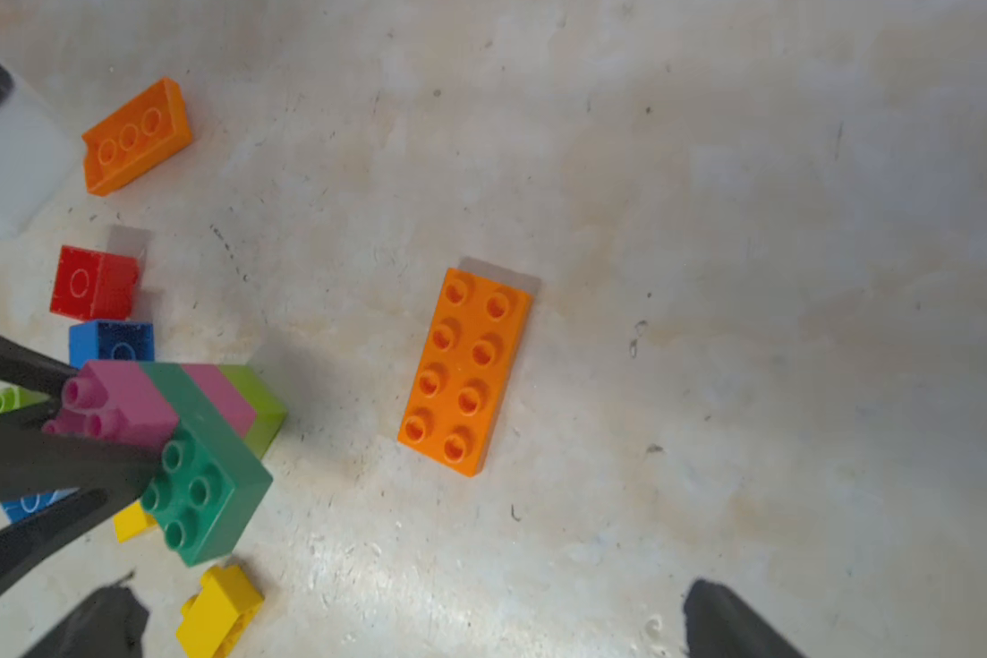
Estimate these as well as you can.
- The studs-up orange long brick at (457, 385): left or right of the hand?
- right
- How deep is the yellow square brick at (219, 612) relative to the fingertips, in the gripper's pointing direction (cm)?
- approx. 9.2 centimetres
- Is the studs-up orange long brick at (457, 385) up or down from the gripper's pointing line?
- down
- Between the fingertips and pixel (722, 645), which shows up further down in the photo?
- pixel (722, 645)
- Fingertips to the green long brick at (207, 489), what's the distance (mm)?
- approx. 115 millimetres
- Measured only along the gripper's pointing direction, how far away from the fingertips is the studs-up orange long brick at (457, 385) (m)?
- approx. 0.109 metres
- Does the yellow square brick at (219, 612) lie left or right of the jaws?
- left
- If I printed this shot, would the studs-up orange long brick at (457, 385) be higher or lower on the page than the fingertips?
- higher
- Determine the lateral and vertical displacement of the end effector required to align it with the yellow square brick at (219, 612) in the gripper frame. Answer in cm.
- 7.8 centimetres to the left and 13.7 centimetres down
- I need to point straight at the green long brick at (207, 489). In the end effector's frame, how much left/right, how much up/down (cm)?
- 6.6 centimetres to the left and 5.7 centimetres down
